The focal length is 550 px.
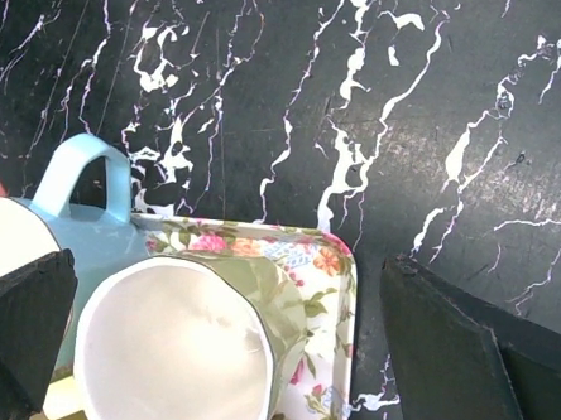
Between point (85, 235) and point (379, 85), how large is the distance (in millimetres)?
173

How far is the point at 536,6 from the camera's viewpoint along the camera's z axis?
0.928 feet

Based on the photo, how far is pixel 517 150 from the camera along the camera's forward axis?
11.26 inches

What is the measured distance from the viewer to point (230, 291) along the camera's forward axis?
7.95 inches

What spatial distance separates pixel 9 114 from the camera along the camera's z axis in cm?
35.2

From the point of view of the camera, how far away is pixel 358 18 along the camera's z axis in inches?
11.90

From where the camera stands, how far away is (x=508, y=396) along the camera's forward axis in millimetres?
79

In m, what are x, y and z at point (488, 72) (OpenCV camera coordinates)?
(0.107, -0.072, 0.288)

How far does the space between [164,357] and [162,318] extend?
16 mm

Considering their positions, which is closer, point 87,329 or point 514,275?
point 87,329

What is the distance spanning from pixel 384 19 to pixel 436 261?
134mm

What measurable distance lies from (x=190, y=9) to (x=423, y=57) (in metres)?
0.139

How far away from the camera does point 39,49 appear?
34.6 centimetres

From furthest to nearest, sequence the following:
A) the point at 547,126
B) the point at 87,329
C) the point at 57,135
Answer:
the point at 57,135
the point at 547,126
the point at 87,329

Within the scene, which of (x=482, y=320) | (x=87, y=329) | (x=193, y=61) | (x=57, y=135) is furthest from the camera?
(x=57, y=135)

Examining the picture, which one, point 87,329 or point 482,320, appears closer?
point 482,320

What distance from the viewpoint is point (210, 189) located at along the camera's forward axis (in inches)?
12.71

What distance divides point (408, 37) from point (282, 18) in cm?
7.1

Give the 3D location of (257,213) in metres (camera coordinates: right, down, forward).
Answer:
(-0.014, 0.002, 0.317)

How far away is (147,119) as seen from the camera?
33.1 cm

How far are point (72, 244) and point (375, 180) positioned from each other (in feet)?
0.529

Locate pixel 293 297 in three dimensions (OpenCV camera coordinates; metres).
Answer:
(0.006, 0.045, 0.284)

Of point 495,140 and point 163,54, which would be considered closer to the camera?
point 495,140
